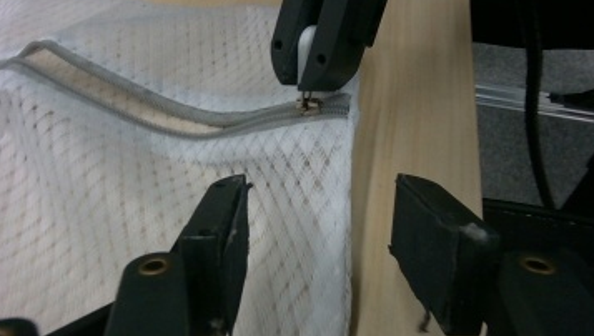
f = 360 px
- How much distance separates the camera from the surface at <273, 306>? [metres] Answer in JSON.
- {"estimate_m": 0.119}
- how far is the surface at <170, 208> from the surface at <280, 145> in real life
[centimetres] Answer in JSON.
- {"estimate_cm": 4.7}
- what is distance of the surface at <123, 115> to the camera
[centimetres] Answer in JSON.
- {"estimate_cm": 16.5}
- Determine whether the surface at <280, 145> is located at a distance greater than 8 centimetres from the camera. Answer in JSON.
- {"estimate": true}
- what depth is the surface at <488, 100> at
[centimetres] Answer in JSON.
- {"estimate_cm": 118.5}
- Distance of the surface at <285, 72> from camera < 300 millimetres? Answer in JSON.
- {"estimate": true}
